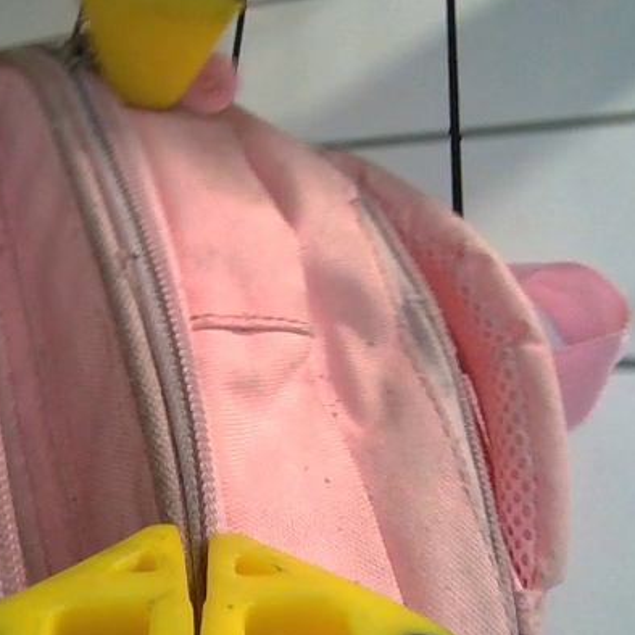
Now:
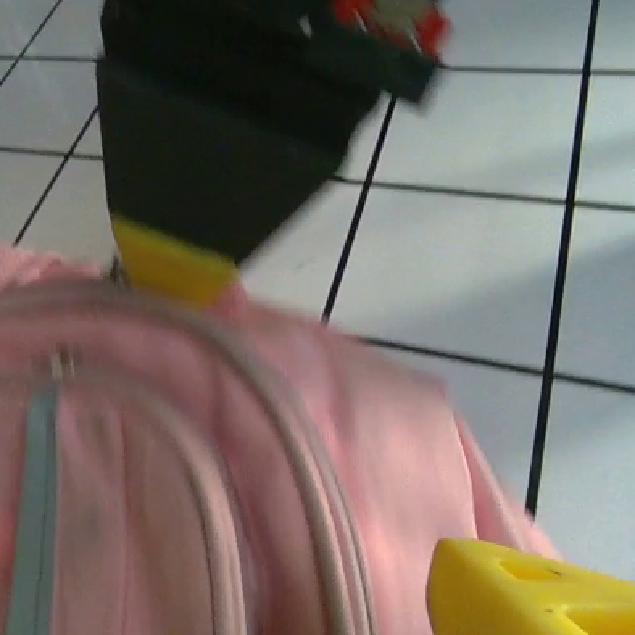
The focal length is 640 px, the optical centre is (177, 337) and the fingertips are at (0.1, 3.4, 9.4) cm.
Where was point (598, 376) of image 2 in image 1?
[503, 120]
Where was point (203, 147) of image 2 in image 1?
out of view
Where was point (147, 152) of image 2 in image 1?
out of view
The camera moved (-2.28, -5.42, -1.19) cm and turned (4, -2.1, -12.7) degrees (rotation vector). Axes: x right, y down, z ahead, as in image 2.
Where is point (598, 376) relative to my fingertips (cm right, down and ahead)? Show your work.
Same point in image 1: (503, 120)
Lens distortion: small
With the camera's turn undone = (503, 120) rotated by (-4, 2.1, 12.7) degrees = (562, 244)
Parallax in y = 244 − 376 = -132 px
Pixels from centre = 244 − 337 = -93 px
Depth = (focal length × move down − pixels from centre × move ahead) / parallax = (640 × (-5.42) − (-93) × (-1.19)) / (-132) = (-3468.8 − 110.67) / (-132) = -3579.47 / (-132) = 27.1 cm
Right of the camera ≈ 18.1 cm
Down from the camera ≈ 1.7 cm
Offset = (right, down, depth) − fingertips = (18.1, 1.7, 27.1) − (0.1, 3.4, 9.4) = (18.0, -1.7, 17.7) cm
Between the fingers? no
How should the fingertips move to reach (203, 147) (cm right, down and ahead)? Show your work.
Same point in image 1: out of view, so can't triangulate
Depth ≈ 13.9 cm
Right of the camera = (x − centre x) × depth / focal length = (203 − 177) × 13.9 / 640 = 0.6 cm
Down from the camera = (y − centre y) × depth / focal length = (147 − 337) × 13.9 / 640 = -4.1 cm
Offset = (right, down, depth) − fingertips = (0.6, -4.1, 13.9) − (0.1, 3.4, 9.4) = (0.5, -7.5, 4.5) cm
Between the fingers? no
